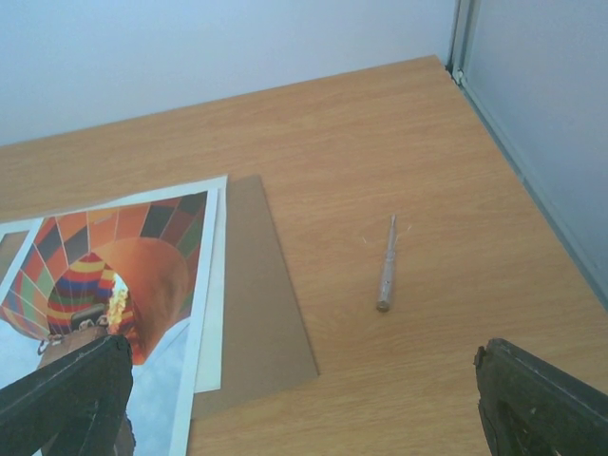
Depth of the point at (x=25, y=84) from the viewer (cm)?
64.5 cm
Do you see a brown backing board anywhere?
yep
Depth of the point at (x=356, y=285) from the viewer (cm)?
41.7 cm
Locate the thin metal rod with one point.
(x=387, y=266)
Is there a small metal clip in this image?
nope
